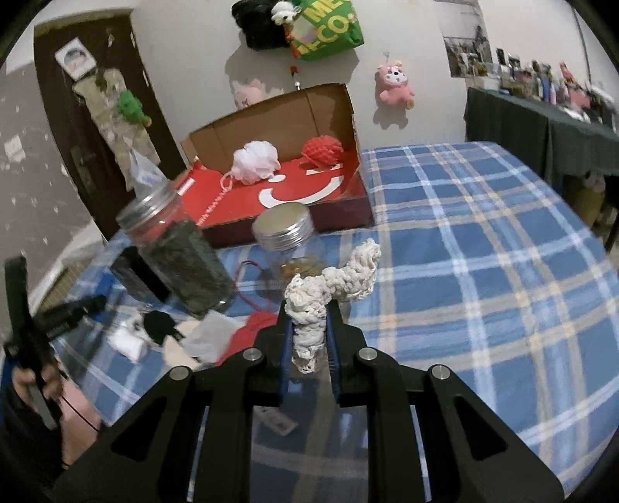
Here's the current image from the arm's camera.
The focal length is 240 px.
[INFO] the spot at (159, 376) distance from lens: 16.6 cm.
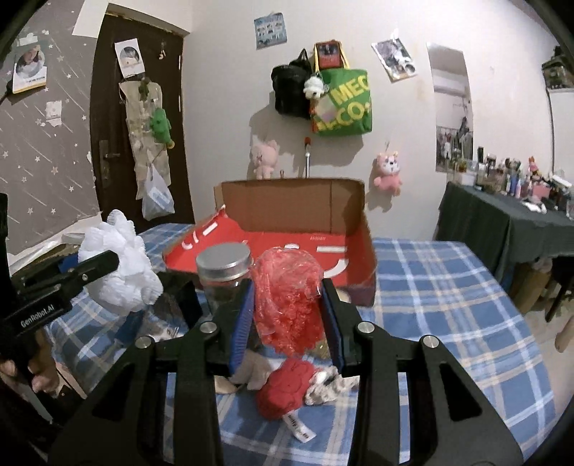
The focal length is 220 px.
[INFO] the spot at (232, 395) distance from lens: 17.5 cm.
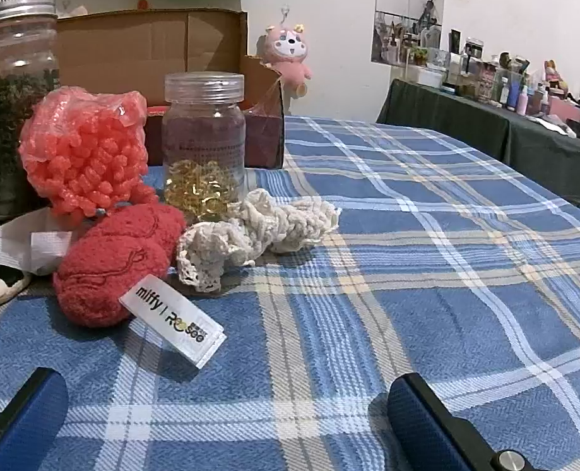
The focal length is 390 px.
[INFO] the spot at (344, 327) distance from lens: 13.8 cm.
